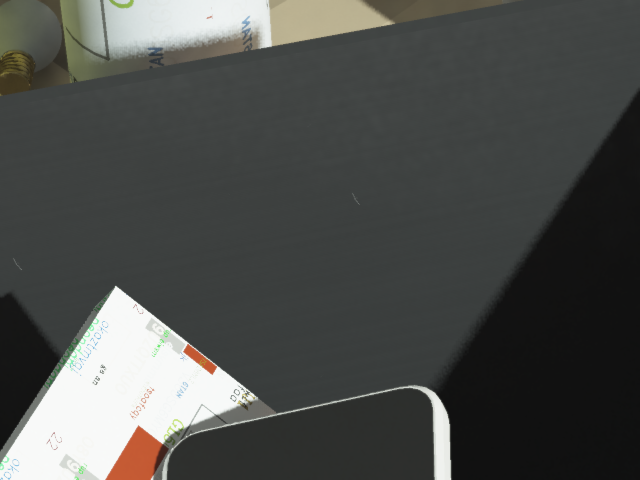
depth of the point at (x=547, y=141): 30.4 inches
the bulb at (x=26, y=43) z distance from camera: 41.7 inches
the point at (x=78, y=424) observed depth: 26.8 inches
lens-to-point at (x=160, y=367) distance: 27.7 inches
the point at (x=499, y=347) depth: 32.3 inches
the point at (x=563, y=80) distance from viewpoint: 29.9 inches
